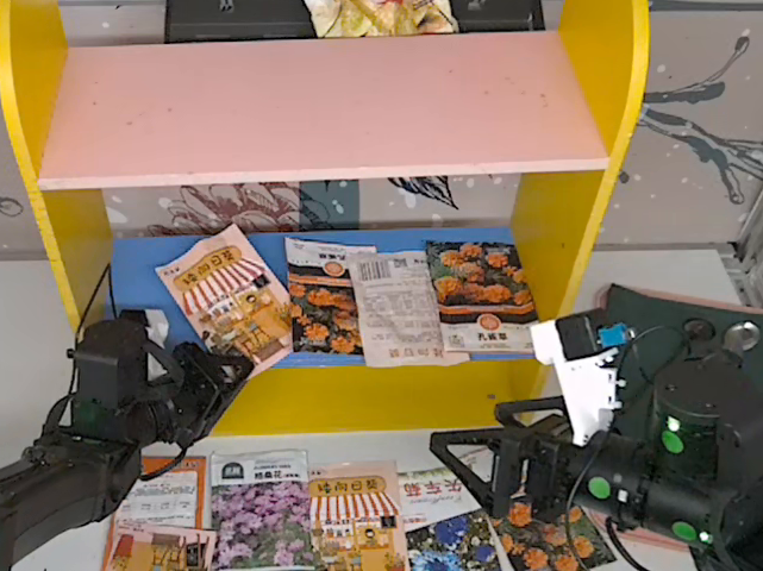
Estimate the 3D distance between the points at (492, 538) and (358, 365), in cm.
24.2
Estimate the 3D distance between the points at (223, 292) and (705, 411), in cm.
56.2
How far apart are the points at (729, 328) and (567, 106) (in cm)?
50.3
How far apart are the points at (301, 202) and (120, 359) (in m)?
0.556
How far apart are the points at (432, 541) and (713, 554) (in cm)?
44.8
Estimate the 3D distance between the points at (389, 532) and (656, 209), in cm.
64.0
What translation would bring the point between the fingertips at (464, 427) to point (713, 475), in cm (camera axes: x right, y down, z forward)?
12.1, 1.0, -16.4
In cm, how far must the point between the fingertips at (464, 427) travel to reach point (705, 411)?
21.1
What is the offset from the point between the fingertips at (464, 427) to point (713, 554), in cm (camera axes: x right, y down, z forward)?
11.8, 5.7, -17.1
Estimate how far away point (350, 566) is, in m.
0.928
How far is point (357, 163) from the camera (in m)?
0.741
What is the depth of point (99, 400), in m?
0.744
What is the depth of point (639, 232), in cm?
124.4
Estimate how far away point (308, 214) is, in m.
1.244
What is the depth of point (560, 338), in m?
0.617
